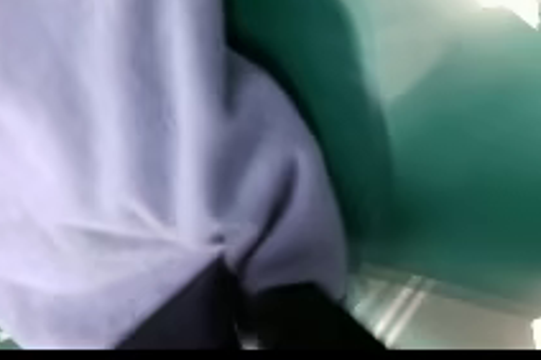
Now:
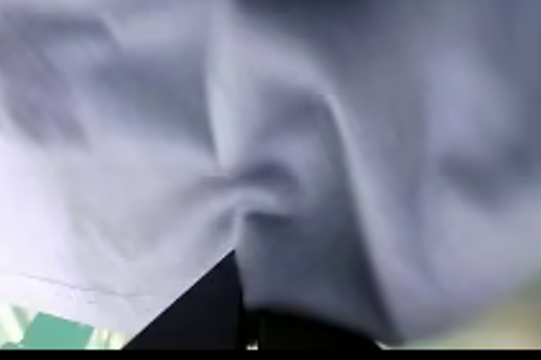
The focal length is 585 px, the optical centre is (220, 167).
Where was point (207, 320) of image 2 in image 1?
on the gripper
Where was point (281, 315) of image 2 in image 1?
on the gripper
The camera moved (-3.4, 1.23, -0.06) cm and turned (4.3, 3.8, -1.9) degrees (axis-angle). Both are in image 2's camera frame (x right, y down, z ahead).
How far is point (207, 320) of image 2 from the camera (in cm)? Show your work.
Match in image 1: it moves with the camera, so can't triangulate
Estimated depth ≈ 14.0 cm
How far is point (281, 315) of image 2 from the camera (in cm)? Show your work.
Match in image 1: it moves with the camera, so can't triangulate
Estimated depth ≈ 14.3 cm
